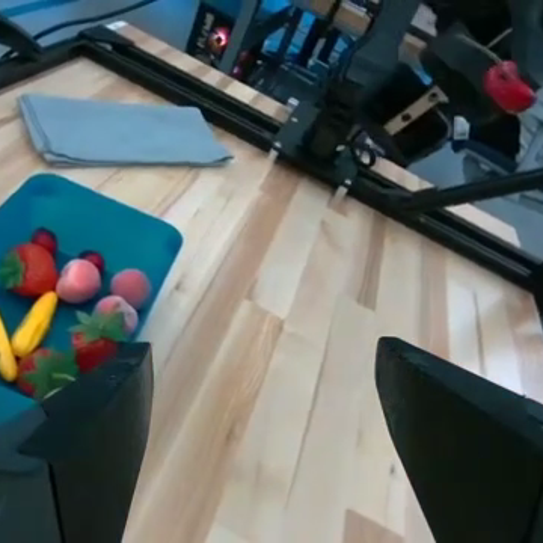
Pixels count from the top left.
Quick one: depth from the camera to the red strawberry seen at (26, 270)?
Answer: Around 353 mm
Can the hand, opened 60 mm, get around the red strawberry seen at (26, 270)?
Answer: Yep
